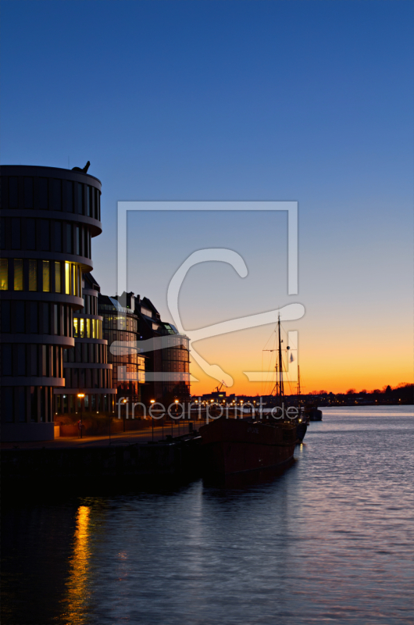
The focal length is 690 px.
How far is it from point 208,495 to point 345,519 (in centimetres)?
1080

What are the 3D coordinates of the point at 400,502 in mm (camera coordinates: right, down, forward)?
(11273, 11091, 40375)

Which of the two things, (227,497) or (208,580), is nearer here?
(208,580)

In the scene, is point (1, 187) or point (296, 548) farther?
point (1, 187)

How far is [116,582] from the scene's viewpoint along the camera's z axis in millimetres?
22391

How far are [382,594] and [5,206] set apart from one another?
46.0m

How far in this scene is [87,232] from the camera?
6369 centimetres

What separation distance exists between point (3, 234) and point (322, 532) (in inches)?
1490

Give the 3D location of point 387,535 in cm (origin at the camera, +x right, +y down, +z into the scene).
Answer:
(795, 984, 3056)

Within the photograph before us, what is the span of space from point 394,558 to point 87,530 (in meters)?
13.6

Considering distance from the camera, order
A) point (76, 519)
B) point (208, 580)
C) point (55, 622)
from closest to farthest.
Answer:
1. point (55, 622)
2. point (208, 580)
3. point (76, 519)

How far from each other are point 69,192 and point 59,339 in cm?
1282

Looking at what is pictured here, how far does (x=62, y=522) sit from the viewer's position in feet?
110

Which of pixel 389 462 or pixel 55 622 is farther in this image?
pixel 389 462

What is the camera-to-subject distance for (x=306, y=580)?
74.4 feet

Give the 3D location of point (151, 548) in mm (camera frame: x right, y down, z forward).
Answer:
(-2233, 9417, 27688)

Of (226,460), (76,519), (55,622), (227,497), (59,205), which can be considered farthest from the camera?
(59,205)

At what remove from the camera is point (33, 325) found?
57094 mm

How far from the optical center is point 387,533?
102 feet

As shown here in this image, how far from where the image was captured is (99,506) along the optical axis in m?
38.0

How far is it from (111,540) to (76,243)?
36.7 meters

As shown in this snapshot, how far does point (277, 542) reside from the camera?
2895 cm

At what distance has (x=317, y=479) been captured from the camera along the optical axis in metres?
52.6
